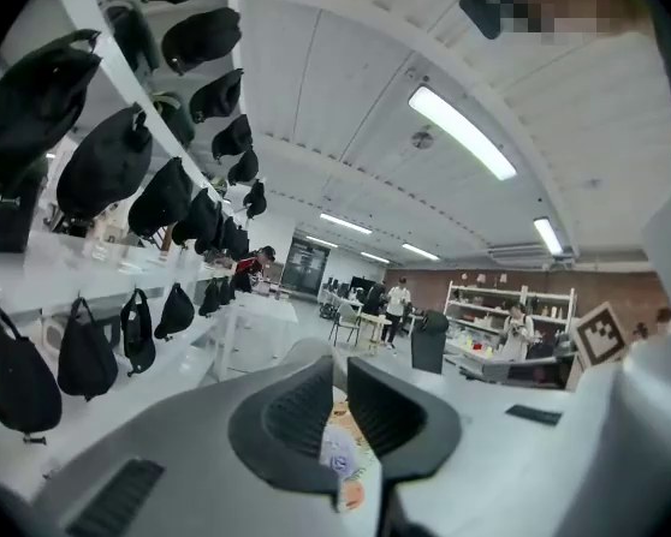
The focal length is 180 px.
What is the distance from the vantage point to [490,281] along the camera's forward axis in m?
3.777

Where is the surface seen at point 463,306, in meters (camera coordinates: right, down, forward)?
(3.428, 1.037, 4.223)

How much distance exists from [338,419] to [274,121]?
2.919 metres

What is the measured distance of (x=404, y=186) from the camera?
2698mm

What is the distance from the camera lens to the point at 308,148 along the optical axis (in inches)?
93.68

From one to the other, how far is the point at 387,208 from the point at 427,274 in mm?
2812

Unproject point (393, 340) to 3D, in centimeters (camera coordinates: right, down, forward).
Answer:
(143.7, 179.0, 420.2)

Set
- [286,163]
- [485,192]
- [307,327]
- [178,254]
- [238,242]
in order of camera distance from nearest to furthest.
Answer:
[178,254], [238,242], [485,192], [286,163], [307,327]

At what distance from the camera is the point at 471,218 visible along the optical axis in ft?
9.343

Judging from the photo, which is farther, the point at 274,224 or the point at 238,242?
the point at 274,224

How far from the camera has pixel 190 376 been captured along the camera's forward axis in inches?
42.98

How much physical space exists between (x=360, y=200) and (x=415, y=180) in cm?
125.8

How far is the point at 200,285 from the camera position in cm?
115.5

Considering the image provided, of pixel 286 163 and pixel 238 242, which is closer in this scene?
pixel 238 242

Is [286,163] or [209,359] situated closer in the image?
[209,359]

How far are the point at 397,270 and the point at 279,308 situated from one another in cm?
420.3

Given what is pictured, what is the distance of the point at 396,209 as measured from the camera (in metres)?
3.424

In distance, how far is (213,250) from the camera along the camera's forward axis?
2.880ft

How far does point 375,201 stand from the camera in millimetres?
3345

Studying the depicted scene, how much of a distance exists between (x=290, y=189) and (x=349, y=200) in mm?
1373

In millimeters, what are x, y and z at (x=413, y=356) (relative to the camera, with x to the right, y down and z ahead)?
(536, 611, 1132)

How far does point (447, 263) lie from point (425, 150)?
3.945m

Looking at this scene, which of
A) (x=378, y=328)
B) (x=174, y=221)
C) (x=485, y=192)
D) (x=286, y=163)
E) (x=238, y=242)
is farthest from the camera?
(x=378, y=328)
